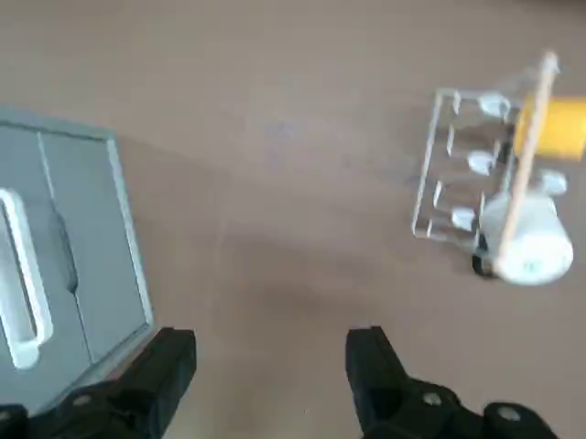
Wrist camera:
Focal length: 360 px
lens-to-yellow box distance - 41.0 centimeters.
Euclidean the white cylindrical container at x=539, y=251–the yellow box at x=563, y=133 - 14.2 centimeters.
